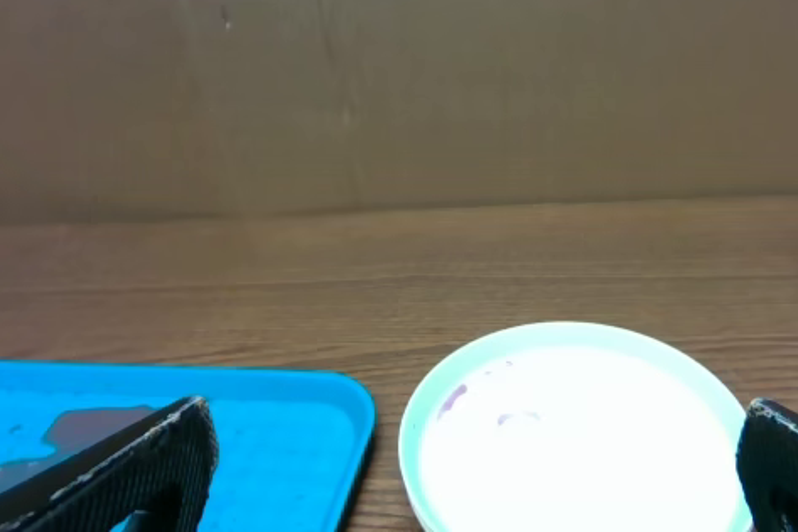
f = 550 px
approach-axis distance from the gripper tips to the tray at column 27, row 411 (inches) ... 8.3
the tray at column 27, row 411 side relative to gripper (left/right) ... left
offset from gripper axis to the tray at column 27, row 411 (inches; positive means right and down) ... -12.1, 7.8
